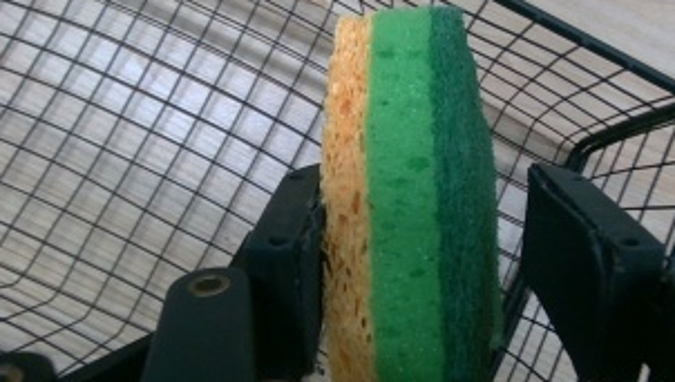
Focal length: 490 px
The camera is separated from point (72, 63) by 19.2 cm.
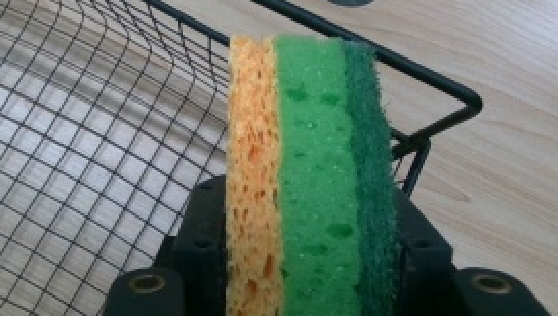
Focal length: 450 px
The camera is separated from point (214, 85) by 23.8 cm.
